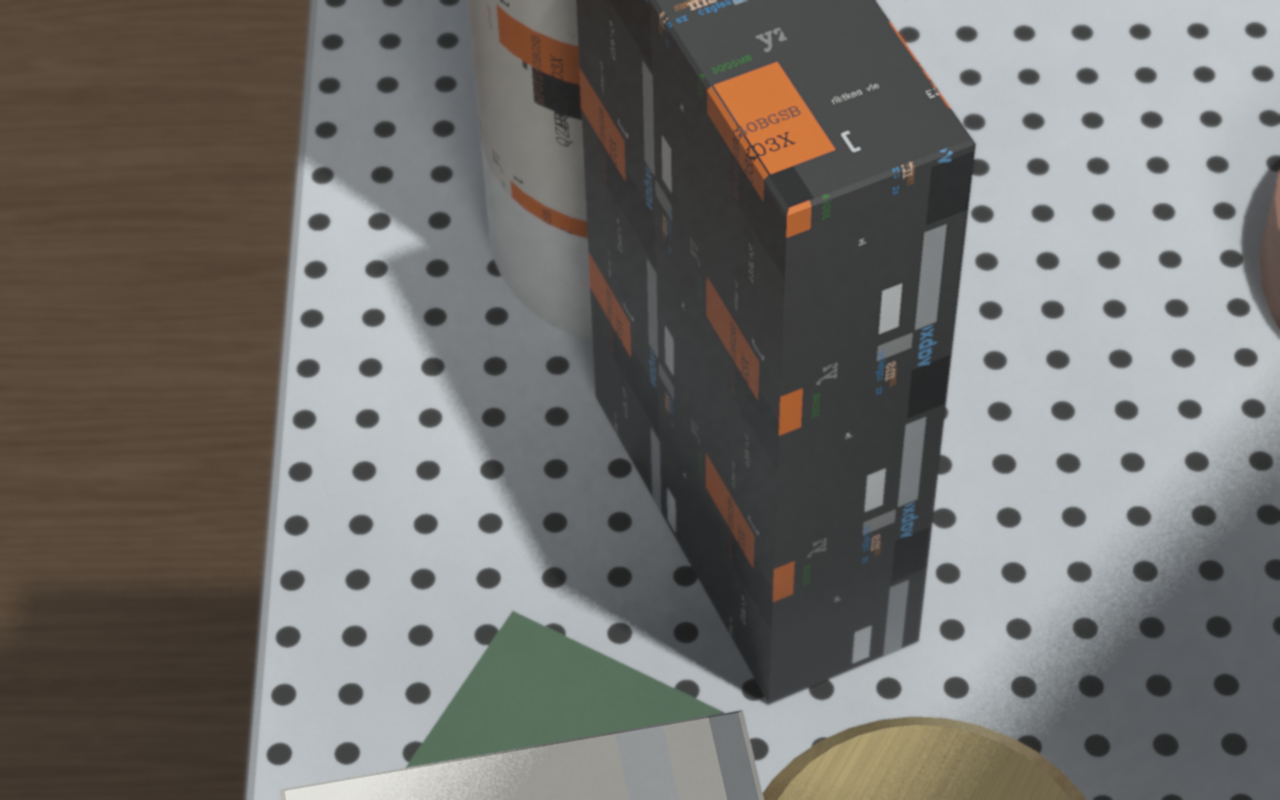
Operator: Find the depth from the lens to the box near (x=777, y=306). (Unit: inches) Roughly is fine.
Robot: Approx. 22 inches
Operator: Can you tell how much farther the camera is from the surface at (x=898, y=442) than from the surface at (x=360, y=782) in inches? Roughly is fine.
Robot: Approx. 7 inches
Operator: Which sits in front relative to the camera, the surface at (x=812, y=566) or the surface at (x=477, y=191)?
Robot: The surface at (x=812, y=566)
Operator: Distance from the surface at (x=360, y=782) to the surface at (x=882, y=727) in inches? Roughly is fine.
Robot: Approx. 5 inches
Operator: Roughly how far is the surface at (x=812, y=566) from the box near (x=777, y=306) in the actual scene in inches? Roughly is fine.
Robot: Approx. 4 inches
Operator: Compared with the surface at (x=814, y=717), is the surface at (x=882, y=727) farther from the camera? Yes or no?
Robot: No
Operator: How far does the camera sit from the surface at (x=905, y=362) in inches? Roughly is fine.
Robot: Approx. 23 inches
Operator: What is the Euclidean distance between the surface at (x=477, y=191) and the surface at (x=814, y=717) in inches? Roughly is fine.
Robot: Approx. 7 inches
